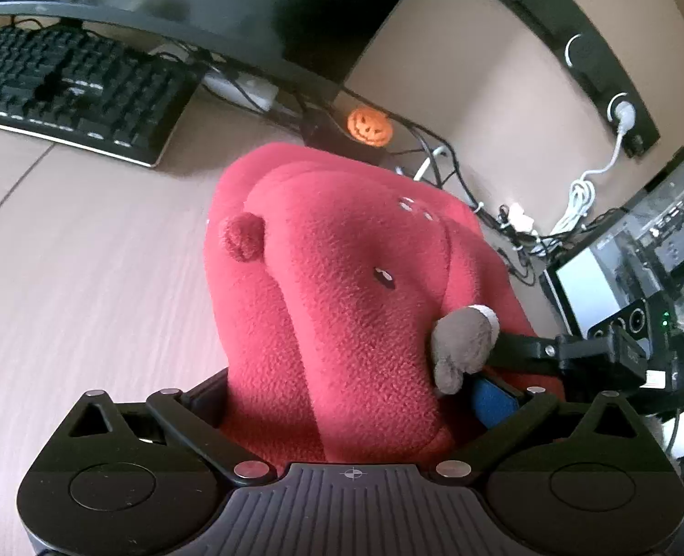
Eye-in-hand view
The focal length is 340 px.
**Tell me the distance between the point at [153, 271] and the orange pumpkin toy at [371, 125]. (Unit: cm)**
29.4cm

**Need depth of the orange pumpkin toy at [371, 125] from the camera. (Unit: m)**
0.376m

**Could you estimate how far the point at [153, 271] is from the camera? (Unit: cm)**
19.8cm

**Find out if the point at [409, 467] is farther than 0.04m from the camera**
Yep

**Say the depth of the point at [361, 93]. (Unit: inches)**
15.6in

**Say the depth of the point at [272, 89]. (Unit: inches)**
14.3in

